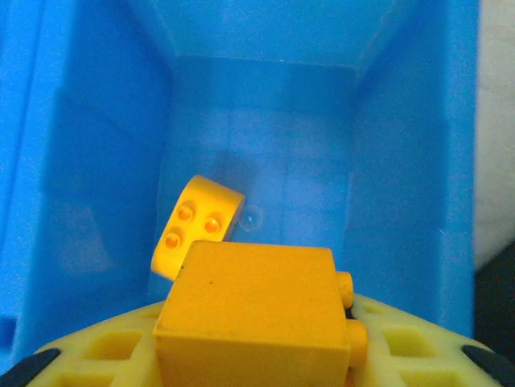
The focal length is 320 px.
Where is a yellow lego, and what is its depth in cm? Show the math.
Pixel: (253, 314)
Edges: (161, 314), (344, 314)
Size in the image = 344 - 161 = 183 px
True size ≈ 3.7 cm
Distance = focal length · true size / size in the image = 320 · 3.7 / 183 = 6.5 cm
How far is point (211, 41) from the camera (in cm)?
20.2
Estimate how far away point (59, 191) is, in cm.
11.4
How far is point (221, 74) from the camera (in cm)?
21.8
